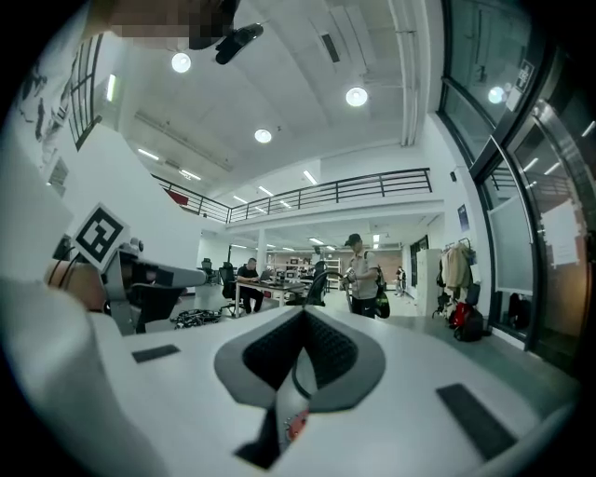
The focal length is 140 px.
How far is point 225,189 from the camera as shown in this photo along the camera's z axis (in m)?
7.378

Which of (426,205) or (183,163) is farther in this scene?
(183,163)

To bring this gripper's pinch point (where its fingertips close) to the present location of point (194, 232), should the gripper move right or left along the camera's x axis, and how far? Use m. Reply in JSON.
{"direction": "left", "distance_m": 3.374}

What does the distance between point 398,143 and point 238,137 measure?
6079 mm

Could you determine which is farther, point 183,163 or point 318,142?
point 183,163

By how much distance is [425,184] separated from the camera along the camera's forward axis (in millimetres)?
2970

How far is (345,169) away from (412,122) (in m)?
2.457

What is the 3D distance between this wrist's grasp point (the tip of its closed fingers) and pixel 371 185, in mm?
4375

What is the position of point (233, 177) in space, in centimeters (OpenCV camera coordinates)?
(-389.3, -323.5, 700.5)

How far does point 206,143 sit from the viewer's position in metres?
4.970

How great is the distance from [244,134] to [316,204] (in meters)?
4.274

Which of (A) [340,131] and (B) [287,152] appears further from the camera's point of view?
(B) [287,152]

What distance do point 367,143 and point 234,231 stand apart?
6208 mm

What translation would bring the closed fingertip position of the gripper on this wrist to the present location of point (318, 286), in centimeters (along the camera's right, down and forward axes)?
(26.6, 78.7, 211.6)

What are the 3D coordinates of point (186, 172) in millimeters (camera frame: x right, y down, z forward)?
(-6852, -3692, 6433)

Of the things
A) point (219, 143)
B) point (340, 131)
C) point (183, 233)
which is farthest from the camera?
point (219, 143)

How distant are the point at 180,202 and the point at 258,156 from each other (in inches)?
158.15

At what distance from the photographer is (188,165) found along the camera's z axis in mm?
6089

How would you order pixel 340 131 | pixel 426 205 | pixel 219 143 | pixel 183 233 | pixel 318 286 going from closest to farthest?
pixel 318 286, pixel 426 205, pixel 183 233, pixel 340 131, pixel 219 143

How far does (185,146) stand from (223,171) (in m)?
2.438

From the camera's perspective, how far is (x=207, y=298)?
134.11 inches

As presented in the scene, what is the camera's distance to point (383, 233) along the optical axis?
4665 millimetres

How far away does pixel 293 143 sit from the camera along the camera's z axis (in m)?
5.106

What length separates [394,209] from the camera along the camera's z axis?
3.097 metres

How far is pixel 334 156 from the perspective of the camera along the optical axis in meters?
4.584

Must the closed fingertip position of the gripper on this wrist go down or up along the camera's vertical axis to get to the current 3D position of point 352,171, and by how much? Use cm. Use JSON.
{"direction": "up", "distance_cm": 208.1}

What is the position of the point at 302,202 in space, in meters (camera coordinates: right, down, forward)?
(-0.035, -1.139, 4.764)
